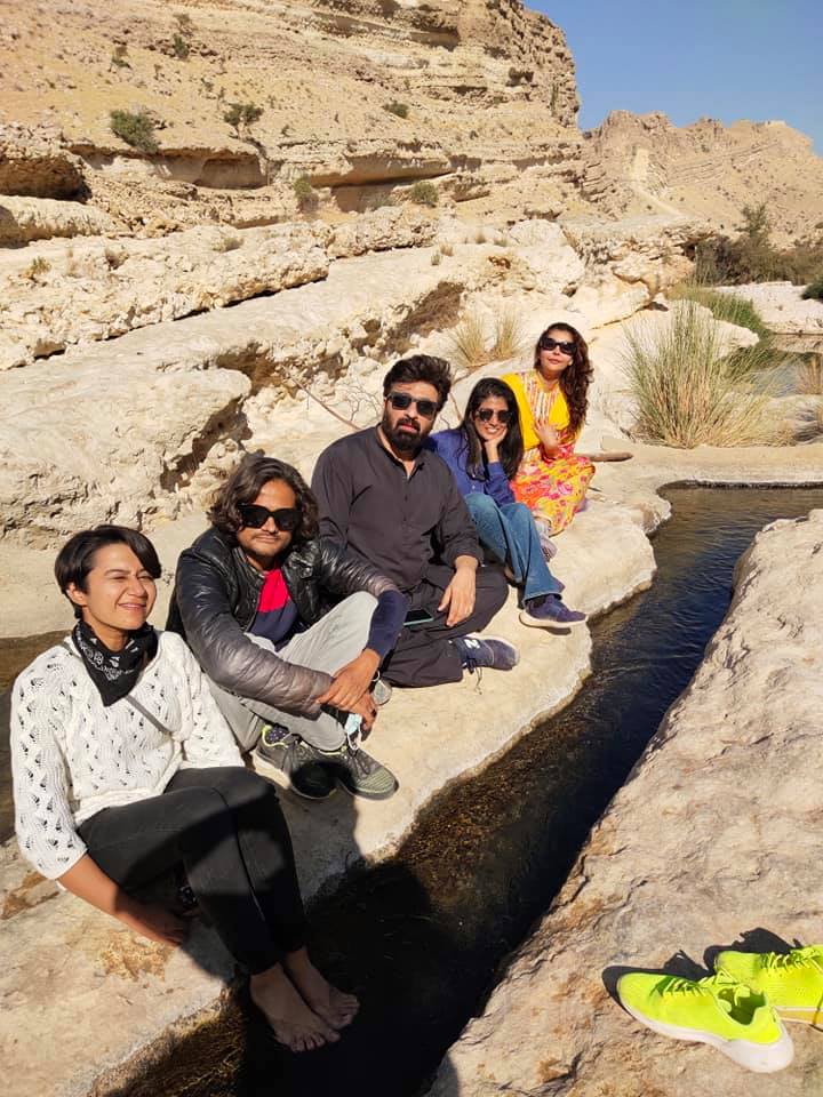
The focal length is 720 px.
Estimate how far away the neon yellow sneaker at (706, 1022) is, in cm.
160.9
